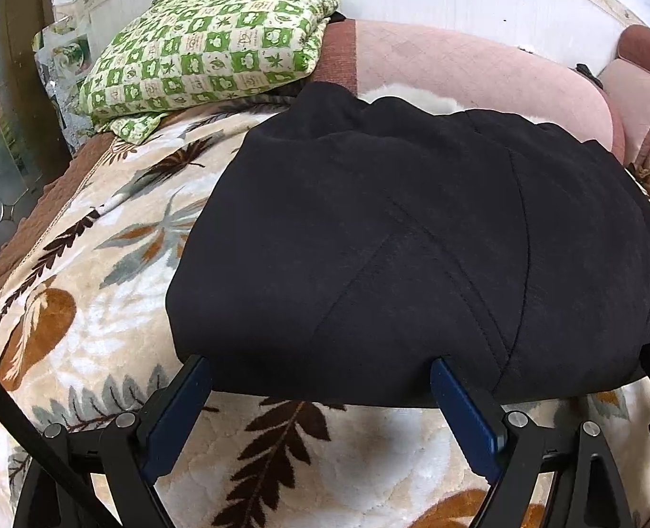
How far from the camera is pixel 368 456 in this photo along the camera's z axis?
0.14 meters

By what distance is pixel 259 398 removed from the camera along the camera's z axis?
0.16 meters

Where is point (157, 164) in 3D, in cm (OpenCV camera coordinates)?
(-23.6, -14.4, 35.0)

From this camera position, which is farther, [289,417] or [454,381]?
[289,417]

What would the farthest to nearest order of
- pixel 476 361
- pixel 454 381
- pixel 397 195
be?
pixel 397 195
pixel 476 361
pixel 454 381

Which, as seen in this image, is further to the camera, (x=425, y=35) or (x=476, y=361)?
(x=425, y=35)

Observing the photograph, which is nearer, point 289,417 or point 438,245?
point 438,245

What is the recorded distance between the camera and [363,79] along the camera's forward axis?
441mm

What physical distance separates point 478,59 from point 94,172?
749mm

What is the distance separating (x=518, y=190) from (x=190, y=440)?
0.23 meters

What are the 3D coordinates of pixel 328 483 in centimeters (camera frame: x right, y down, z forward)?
(0.2, 11.6, 12.3)

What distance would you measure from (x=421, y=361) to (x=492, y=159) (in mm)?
117

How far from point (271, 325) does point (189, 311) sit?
50 mm

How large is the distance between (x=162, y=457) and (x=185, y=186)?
33.1cm

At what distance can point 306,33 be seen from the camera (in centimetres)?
34.0

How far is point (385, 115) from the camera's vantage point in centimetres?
18.9

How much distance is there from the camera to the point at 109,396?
14.4cm

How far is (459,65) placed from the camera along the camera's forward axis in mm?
406

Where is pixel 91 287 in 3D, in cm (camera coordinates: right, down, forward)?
(-21.5, 1.8, 20.7)

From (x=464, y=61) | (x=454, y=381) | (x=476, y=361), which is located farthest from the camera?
(x=464, y=61)

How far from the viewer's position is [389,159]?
147 millimetres

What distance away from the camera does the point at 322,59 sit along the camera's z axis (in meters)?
0.44

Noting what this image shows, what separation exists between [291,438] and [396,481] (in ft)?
0.21
